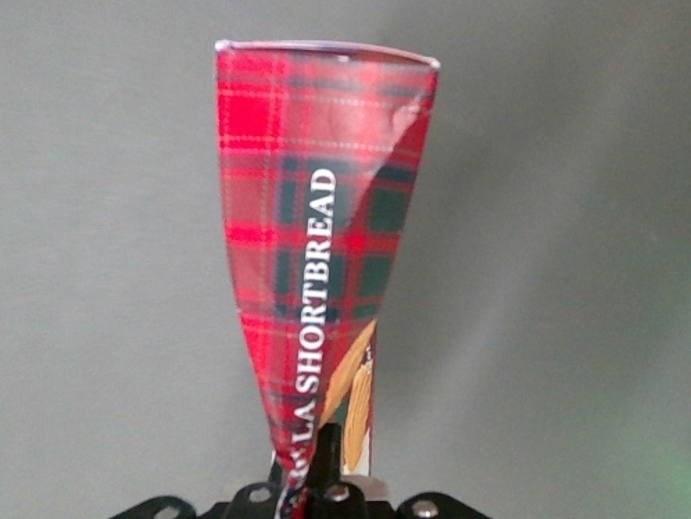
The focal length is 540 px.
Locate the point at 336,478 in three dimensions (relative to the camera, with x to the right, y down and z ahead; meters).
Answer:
(-0.002, 0.052, 0.126)

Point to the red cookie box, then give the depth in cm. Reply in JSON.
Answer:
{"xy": [315, 254], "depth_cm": 10.5}

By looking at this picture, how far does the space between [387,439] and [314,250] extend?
1.011 feet

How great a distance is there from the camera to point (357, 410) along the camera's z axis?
0.547ft

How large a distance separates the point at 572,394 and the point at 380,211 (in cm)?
35.6

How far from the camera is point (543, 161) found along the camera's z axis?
0.358 meters

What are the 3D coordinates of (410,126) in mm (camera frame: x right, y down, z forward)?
(12, -25, 103)

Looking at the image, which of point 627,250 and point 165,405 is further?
point 627,250

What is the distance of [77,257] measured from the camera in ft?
1.053

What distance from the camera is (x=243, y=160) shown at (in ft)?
0.345

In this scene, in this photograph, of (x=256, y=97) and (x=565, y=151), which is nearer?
(x=256, y=97)

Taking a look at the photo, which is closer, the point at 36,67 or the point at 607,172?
the point at 36,67

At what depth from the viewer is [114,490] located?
1.169 ft

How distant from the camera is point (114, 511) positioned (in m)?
0.360

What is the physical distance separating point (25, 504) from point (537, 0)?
1.510 ft

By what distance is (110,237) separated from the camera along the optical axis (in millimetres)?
322

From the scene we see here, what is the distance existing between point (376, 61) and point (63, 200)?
273 mm

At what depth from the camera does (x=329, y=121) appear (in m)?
0.101
